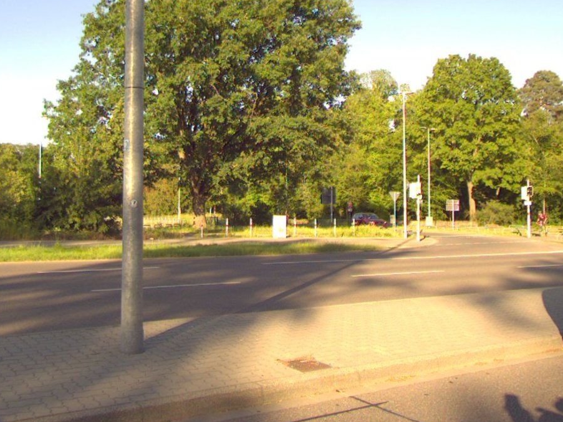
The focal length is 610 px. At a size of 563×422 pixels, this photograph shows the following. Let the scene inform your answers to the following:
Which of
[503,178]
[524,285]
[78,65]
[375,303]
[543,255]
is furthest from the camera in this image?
[503,178]

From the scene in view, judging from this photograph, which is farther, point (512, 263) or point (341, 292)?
point (512, 263)

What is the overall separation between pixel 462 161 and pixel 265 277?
70.4 meters

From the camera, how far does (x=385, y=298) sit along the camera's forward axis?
8781 millimetres

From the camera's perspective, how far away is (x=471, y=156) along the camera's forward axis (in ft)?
257

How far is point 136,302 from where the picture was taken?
8429 millimetres

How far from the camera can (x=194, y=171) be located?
44790 mm

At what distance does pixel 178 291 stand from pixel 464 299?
418cm

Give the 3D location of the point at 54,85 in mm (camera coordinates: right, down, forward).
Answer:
(-16922, -9011, 43892)

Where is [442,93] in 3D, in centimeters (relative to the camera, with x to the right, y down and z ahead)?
(2003, -1422, 8076)

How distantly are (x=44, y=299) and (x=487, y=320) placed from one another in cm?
581

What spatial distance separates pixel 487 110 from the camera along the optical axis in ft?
258

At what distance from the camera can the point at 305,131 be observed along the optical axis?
44371 millimetres

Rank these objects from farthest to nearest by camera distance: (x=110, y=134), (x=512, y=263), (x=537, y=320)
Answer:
1. (x=110, y=134)
2. (x=512, y=263)
3. (x=537, y=320)

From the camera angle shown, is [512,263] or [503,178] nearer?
[512,263]

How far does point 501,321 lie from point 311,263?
7.74 meters

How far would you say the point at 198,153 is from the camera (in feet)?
149

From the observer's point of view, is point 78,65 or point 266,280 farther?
point 78,65

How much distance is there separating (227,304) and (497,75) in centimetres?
7656

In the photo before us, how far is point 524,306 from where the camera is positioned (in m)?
8.65

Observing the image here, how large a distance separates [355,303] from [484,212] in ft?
248

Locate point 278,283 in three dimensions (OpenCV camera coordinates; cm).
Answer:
(-8, 124, 1098)

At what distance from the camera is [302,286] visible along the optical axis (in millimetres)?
10712
